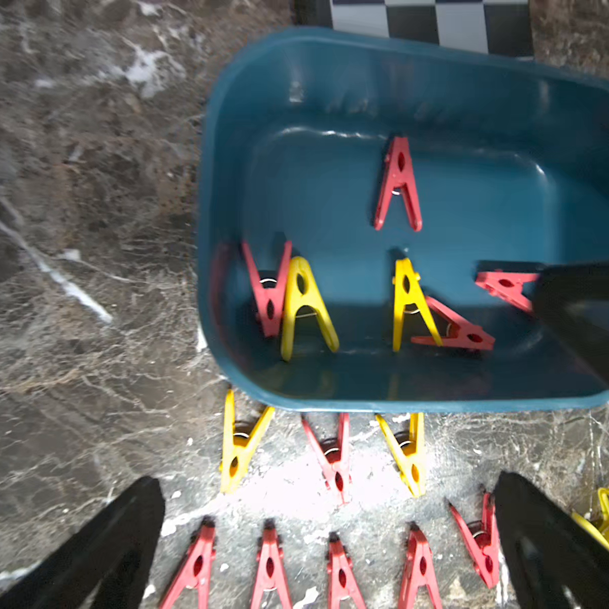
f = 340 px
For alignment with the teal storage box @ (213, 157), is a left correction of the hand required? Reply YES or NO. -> YES
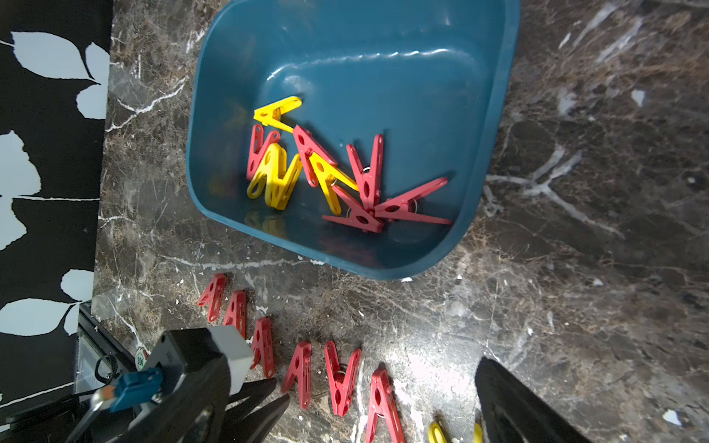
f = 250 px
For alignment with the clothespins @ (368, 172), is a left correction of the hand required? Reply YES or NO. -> NO
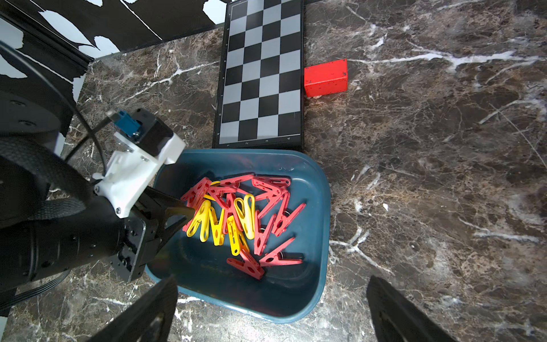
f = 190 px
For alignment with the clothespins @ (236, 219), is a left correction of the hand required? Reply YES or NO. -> YES
